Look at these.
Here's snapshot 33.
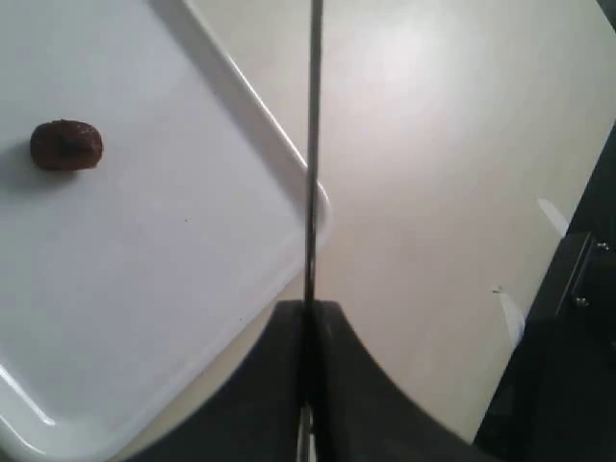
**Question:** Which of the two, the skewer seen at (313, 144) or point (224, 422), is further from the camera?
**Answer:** The skewer seen at (313, 144)

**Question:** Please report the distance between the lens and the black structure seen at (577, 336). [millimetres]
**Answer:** 368 mm

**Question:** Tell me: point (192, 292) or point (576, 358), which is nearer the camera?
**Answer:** Point (192, 292)

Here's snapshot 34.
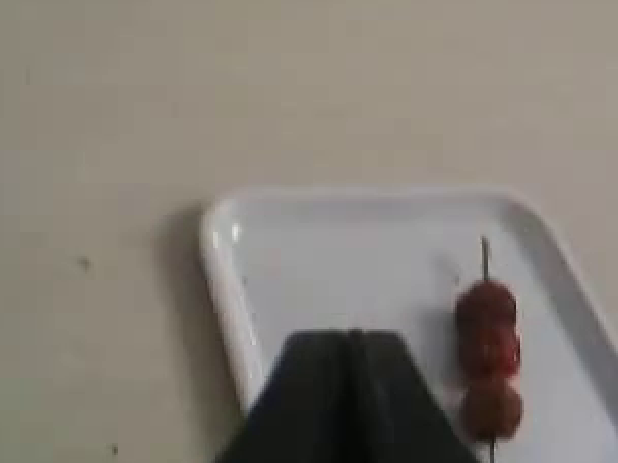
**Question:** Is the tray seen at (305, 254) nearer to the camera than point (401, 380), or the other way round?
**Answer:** Point (401, 380)

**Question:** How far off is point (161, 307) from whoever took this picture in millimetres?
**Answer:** 422 mm

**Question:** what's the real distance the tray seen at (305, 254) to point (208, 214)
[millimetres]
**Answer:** 50 mm

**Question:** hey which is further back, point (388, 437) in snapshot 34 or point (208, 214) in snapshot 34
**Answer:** Point (208, 214) in snapshot 34

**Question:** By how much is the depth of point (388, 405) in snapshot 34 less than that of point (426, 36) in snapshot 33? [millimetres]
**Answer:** 315 mm

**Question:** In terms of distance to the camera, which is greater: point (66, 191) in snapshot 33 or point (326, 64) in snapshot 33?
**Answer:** Point (326, 64) in snapshot 33

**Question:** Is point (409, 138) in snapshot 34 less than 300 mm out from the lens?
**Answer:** No

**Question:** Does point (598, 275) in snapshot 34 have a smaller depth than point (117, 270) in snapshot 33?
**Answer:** No

